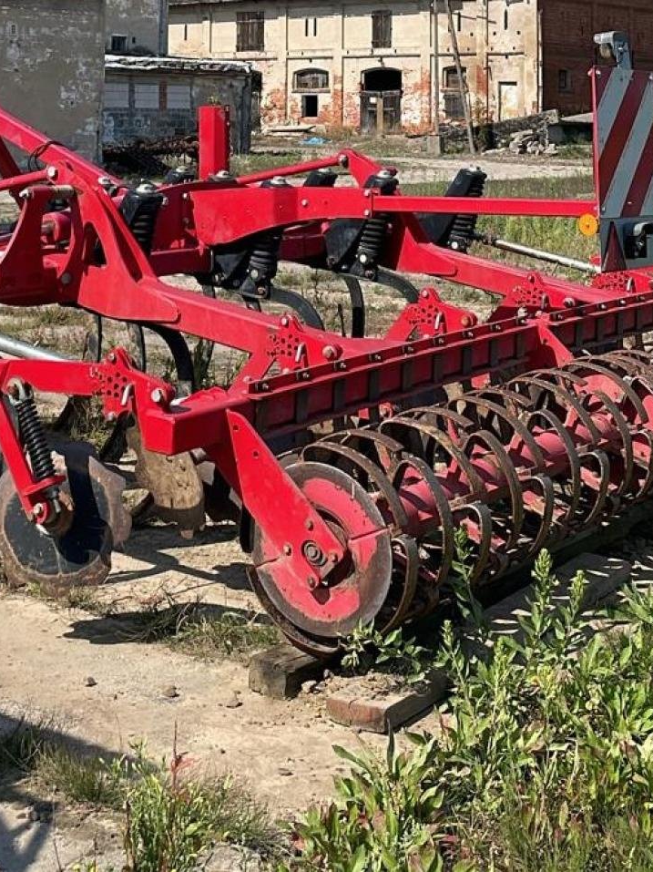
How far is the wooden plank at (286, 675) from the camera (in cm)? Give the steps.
Opposite edges: (248, 669), (324, 669)
Real size ≈ 21.9 cm
Size in pixels = 324 − 248 = 76 px
Focal length ≈ 1480 px
Depth = focal length × real size / size in pixels = 1480 × 21.9 / 76 = 426.5 cm
